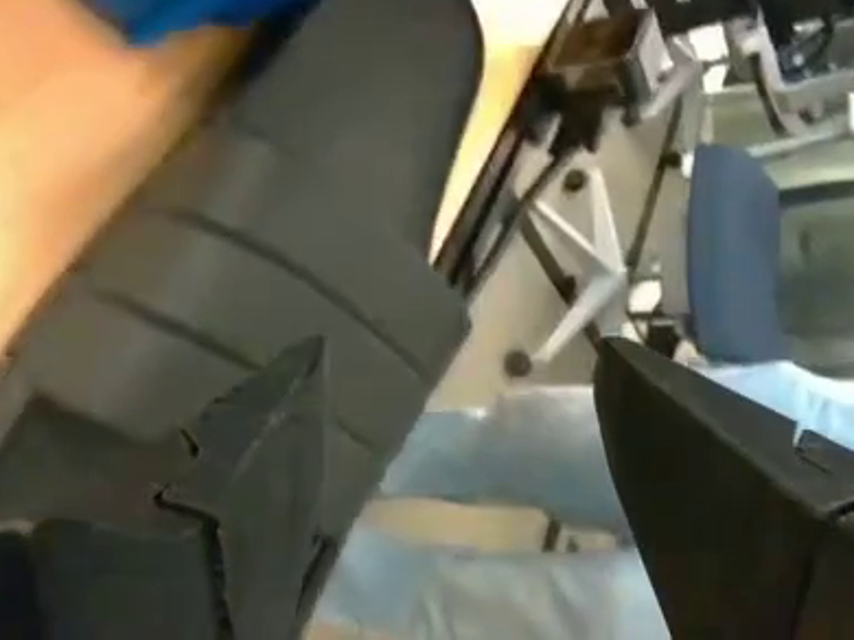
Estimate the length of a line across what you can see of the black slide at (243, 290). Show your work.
Real size ≈ 9.2 cm
Endpoints: (123, 209), (420, 411)
Size in pixels = √((420 − 123)² + (411 − 209)²) = 359 px
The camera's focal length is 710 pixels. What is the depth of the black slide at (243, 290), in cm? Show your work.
Distance = focal length × real size ÷ size in pixels = 710 × 9.2 ÷ 359 = 18.2 cm
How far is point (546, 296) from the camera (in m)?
1.897
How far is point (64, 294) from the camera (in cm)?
16.0
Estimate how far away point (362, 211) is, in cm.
18.5
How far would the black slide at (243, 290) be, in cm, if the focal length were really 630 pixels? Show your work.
Distance = focal length × real size ÷ size in pixels = 630 × 9.2 ÷ 359 = 16.1 cm
